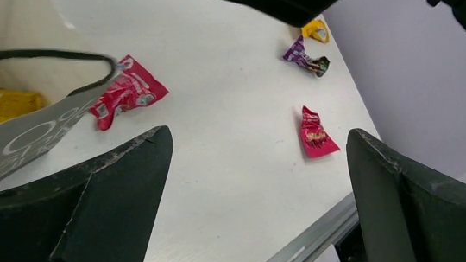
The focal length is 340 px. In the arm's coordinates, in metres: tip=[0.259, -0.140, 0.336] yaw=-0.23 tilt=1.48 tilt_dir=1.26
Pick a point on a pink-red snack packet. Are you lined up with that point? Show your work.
Pink-red snack packet: pixel (135, 89)
Going straight down, the gripper lands at: (67, 234)
Offset right in the image ≈ 0.023 m
Offset up in the image ≈ 0.179 m
Image right, in the arm's axes = (cos(yaw), sin(yaw)) = (cos(-0.23), sin(-0.23)) = (0.974, -0.228)
Image up, in the arm's axes = (-sin(yaw), cos(yaw)) = (0.228, 0.974)
Move = offset right × image right + offset up × image up = 0.023 × (0.974, -0.228) + 0.179 × (0.228, 0.974) = (0.063, 0.169) m
New position = tip + move = (0.259, -0.140) + (0.063, 0.169) = (0.322, 0.029) m
Length of the move = √(0.063² + 0.169²) = 0.180 m
Lined up (within 0.02 m)? 0.180 ≥ 0.02, so no
